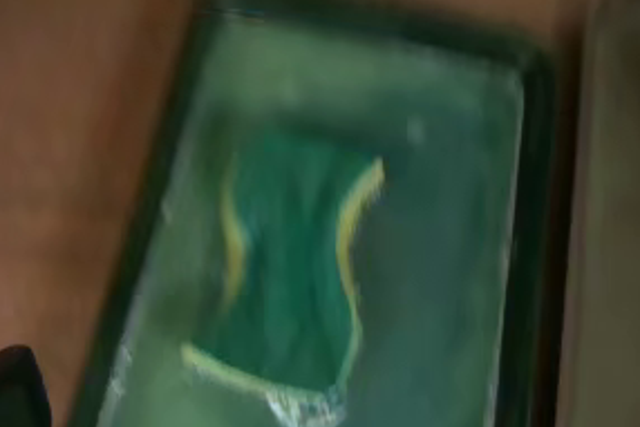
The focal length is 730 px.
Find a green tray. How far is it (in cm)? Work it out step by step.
Location: (175, 171)
Edge pixels: (125, 250), (538, 295)
Apparent span = sqrt((538 - 125)^2 + (295 - 250)^2) = 415 px
Physical span ≈ 20.5 cm
Distance from the camera = focal length * physical span / apparent span = 730 * 20.5 / 415 = 36.1 cm
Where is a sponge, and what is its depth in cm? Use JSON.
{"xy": [289, 260], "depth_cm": 33.1}
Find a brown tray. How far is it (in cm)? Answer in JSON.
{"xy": [609, 280], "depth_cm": 38.4}
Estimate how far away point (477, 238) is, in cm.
37.9
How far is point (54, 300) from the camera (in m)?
0.335
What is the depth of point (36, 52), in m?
0.381
